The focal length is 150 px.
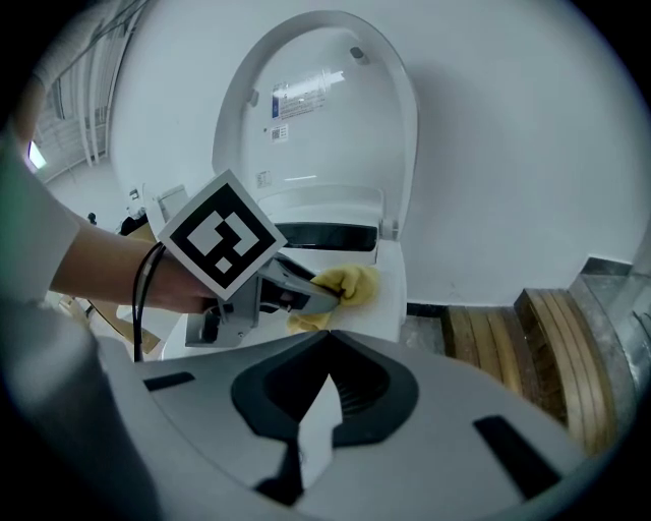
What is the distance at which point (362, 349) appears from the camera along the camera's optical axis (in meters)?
0.07

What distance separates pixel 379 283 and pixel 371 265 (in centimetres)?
3.5

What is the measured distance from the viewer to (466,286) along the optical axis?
0.45m

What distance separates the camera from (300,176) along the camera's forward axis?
0.30 metres

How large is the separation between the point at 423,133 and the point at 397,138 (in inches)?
7.61

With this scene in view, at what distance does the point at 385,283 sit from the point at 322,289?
8.7 centimetres

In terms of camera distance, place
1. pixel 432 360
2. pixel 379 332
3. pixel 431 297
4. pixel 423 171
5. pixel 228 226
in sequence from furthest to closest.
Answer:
pixel 431 297, pixel 423 171, pixel 379 332, pixel 228 226, pixel 432 360

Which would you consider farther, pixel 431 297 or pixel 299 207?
pixel 431 297

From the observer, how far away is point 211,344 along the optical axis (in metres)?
0.12

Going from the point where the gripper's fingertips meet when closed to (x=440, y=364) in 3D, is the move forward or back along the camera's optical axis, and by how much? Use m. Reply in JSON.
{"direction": "back", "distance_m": 0.053}

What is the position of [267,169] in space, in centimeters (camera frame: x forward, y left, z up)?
(31.8, 14.3, 20.4)

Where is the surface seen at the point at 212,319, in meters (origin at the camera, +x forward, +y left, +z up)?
(0.119, 0.109, -0.058)

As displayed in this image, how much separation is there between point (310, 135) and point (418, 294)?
0.62 meters

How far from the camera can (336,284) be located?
193mm

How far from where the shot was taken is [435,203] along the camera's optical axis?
368mm

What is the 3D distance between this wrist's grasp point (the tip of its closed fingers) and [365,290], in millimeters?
103

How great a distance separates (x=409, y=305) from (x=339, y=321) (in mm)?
528

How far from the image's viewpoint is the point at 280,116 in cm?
25.8

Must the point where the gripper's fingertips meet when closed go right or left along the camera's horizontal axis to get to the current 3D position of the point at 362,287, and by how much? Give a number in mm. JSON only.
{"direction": "right", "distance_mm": 51}

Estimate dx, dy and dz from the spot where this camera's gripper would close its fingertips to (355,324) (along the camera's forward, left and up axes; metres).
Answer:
(0.074, -0.041, -0.030)

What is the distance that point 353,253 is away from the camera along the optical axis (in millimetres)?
235

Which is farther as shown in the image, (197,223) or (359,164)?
(359,164)

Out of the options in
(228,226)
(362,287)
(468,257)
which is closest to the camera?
(228,226)

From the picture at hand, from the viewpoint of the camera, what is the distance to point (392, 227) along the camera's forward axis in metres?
0.25

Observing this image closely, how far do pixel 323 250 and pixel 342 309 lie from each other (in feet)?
0.32

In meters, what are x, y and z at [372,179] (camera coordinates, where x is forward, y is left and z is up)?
(0.250, -0.079, 0.137)

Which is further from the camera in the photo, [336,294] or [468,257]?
[468,257]
